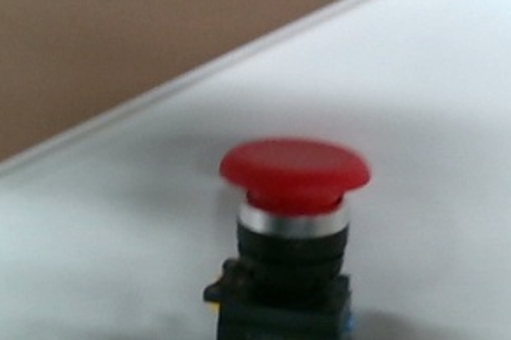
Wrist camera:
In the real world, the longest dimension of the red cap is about 1.6 inches.
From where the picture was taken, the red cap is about 7.0 inches away.
